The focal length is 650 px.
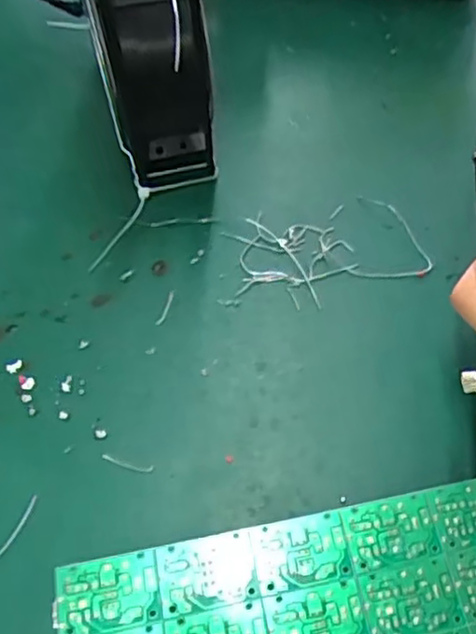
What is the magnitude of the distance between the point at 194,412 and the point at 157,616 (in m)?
0.085

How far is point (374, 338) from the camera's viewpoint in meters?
0.303

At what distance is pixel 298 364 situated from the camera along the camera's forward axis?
295mm

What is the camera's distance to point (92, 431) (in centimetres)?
27.7

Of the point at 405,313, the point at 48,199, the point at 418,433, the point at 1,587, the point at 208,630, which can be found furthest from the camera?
the point at 48,199

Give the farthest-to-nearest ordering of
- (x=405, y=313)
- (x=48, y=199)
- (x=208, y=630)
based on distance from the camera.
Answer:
(x=48, y=199) > (x=405, y=313) > (x=208, y=630)

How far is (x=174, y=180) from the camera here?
35.1 centimetres

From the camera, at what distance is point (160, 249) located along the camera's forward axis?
1.089 feet

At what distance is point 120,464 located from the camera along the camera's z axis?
0.270 m

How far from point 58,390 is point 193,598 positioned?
111 millimetres

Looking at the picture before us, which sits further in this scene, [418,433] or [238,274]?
[238,274]

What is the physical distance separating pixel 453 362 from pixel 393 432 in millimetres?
47

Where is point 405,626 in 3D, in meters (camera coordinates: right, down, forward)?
(0.059, 0.110, 0.218)

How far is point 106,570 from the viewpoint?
233mm

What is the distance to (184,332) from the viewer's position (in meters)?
0.305

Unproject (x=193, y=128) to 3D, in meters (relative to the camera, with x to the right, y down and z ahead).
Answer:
(-0.022, -0.096, 0.349)

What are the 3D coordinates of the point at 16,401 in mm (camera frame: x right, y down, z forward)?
(-94, 37, 289)

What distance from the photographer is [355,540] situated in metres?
0.236

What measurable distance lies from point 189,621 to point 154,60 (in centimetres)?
24.3

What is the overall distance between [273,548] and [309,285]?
0.130m

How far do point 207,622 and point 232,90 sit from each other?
11.53 inches

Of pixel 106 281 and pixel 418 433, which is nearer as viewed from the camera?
pixel 418 433

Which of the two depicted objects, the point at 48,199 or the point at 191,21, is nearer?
the point at 191,21
